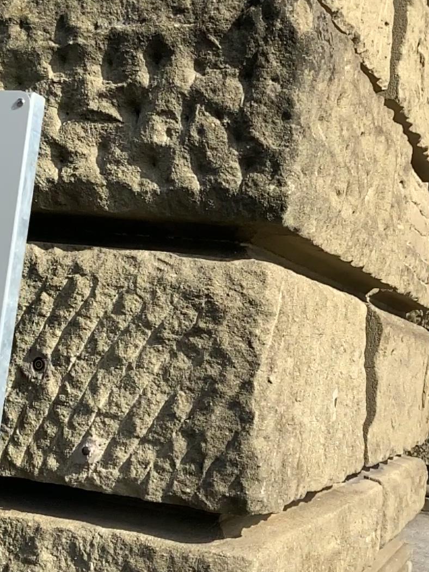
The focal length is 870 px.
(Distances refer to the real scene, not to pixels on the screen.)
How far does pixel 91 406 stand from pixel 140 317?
0.19 meters

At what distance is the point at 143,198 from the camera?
5.24ft

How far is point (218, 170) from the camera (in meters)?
1.56

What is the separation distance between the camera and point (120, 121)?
1641mm

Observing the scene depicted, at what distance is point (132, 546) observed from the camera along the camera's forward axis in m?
1.49

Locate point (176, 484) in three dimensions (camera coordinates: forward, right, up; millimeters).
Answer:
(1532, -65, -347)

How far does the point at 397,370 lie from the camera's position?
9.07 ft

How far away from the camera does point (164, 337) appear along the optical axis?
156cm

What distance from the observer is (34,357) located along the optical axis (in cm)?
165

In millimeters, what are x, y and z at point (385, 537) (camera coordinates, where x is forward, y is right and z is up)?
(2616, 517, -764)

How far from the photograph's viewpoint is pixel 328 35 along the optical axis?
66.7 inches

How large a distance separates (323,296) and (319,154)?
0.33m

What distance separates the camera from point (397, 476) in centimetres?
272

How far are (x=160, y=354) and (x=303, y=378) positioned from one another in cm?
36

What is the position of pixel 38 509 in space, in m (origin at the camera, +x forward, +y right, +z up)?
(1.64, -0.33, -0.41)
